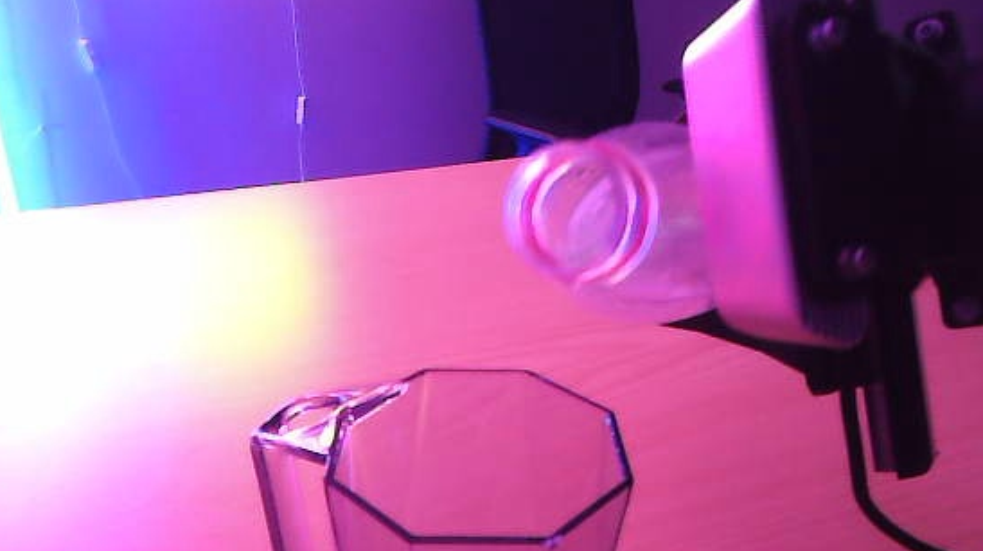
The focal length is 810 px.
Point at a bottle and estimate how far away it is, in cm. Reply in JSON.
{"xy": [601, 214], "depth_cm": 20.3}
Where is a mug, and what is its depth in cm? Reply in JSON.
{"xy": [444, 503], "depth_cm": 26.4}
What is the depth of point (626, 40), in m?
1.887
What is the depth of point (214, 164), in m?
1.894
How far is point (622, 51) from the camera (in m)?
1.883
